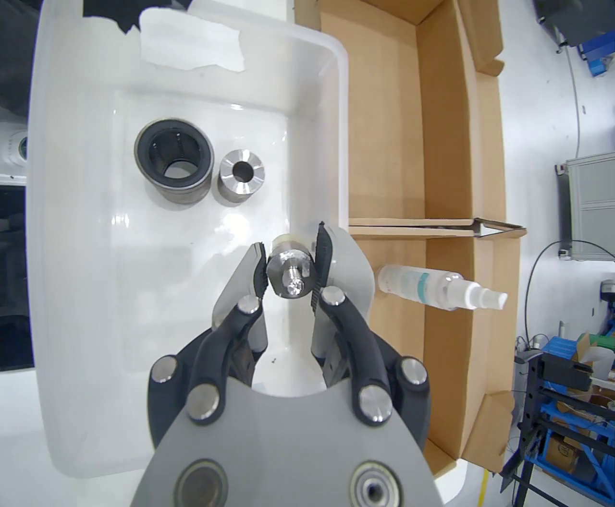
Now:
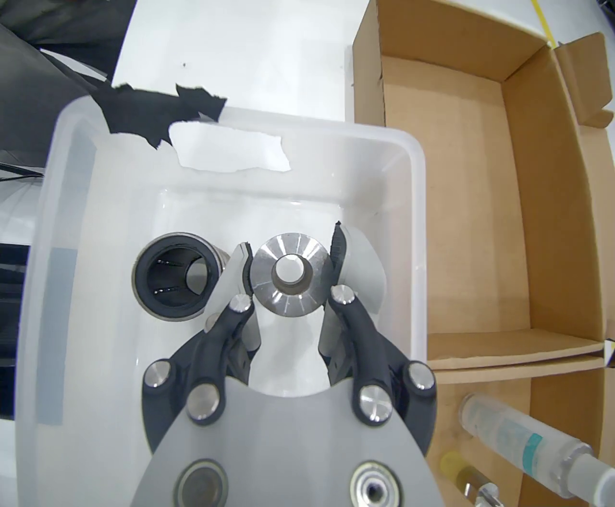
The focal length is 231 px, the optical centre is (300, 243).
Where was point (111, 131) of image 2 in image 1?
[84, 14]
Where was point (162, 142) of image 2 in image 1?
[133, 27]
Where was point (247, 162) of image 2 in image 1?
[205, 59]
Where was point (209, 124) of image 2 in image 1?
[179, 11]
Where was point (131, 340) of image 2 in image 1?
[102, 230]
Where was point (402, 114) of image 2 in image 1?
hidden
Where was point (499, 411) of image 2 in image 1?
[402, 267]
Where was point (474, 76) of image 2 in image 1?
[395, 17]
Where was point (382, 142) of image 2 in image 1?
[318, 46]
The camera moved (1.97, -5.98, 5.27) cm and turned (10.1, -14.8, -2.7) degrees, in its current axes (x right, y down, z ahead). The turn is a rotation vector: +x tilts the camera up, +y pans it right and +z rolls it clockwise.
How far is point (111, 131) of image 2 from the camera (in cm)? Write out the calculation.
Match in image 1: (84, 14)
Lens distortion: too large to triangulate
Estimated depth ≈ 13.0 cm
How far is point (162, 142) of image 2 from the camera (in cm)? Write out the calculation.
Match in image 1: (133, 27)
Lens distortion: too large to triangulate
Estimated depth ≈ 13.9 cm
